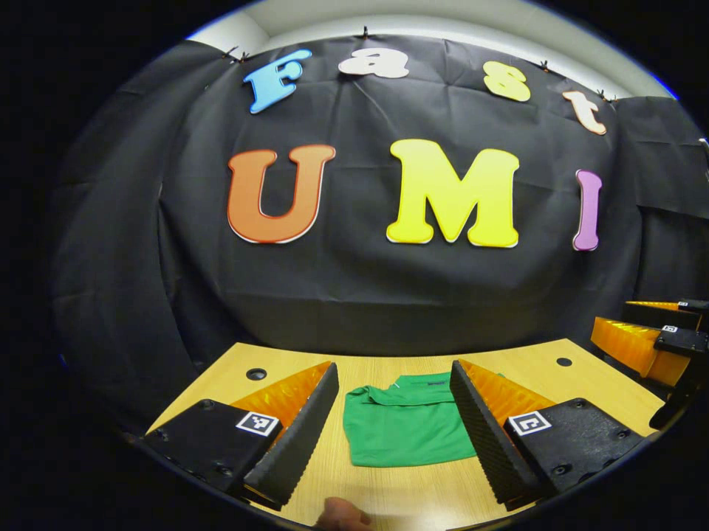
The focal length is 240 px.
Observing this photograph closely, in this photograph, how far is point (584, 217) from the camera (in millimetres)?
414

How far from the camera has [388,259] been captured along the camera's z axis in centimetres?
53.5

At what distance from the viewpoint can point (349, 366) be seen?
52.3cm

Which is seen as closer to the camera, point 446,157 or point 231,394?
point 231,394

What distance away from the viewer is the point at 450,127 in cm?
48.0

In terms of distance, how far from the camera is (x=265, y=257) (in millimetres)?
561

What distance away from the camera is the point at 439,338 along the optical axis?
1.838 ft

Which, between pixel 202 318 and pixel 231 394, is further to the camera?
pixel 202 318

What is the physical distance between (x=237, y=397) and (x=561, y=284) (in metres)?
0.878

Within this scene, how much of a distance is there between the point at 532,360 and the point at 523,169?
580 millimetres

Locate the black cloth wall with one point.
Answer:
(370,295)

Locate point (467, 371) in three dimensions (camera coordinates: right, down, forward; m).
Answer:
(0.060, 0.067, 0.108)

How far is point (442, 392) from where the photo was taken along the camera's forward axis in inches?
15.24

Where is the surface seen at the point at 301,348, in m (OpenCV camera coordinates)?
(-0.154, 0.256, 0.608)

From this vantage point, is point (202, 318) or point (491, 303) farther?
point (202, 318)

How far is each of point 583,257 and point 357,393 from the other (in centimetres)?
73.6

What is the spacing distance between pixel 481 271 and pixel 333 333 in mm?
415

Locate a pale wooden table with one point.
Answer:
(577, 376)

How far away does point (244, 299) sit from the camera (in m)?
0.584
